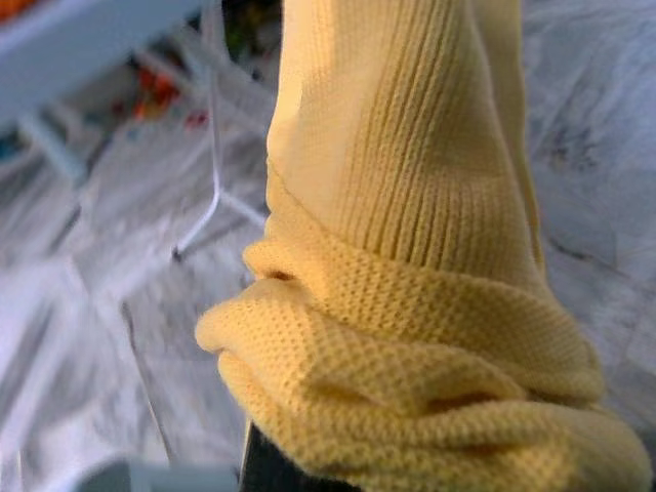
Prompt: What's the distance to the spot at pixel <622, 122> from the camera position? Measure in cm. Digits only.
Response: 100.5

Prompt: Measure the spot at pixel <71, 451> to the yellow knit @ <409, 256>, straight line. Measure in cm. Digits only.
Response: 110.0

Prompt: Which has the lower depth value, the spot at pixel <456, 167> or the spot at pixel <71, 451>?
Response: spot at pixel <456, 167>

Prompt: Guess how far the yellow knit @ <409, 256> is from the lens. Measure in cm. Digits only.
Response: 5.9

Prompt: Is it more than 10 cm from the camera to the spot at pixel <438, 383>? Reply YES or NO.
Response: NO.

